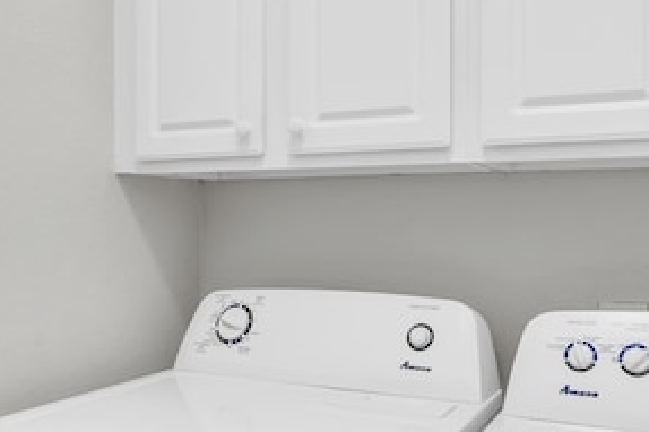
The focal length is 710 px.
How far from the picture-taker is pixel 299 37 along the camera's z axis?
1.43 m

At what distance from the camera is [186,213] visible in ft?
6.34

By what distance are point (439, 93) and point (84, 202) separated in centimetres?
82

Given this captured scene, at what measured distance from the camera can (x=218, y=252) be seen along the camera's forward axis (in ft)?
6.42

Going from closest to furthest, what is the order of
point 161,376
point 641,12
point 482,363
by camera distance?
point 641,12
point 482,363
point 161,376

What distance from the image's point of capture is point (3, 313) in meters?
1.41

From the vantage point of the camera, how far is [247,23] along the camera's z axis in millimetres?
1490

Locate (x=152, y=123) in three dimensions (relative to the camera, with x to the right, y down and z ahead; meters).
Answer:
(-0.38, -0.21, 1.62)

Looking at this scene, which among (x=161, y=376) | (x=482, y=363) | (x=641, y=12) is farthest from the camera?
(x=161, y=376)

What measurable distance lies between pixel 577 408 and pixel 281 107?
2.66 feet

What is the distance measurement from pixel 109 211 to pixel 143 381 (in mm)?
396

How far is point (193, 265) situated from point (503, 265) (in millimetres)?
848

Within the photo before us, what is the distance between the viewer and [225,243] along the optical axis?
1.95 metres

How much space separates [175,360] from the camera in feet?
6.01

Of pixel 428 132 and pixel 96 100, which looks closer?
pixel 428 132

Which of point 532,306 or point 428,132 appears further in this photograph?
point 532,306

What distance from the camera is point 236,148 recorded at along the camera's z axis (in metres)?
1.51

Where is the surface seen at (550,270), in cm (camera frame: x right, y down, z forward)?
(50, 12, 153)

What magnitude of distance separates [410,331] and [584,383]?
1.20 ft

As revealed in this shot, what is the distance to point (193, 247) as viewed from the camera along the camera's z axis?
1.96 metres

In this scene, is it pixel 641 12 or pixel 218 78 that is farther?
pixel 218 78

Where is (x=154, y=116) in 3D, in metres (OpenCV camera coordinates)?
(-0.38, -0.22, 1.62)

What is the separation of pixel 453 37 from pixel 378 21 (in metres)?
0.15
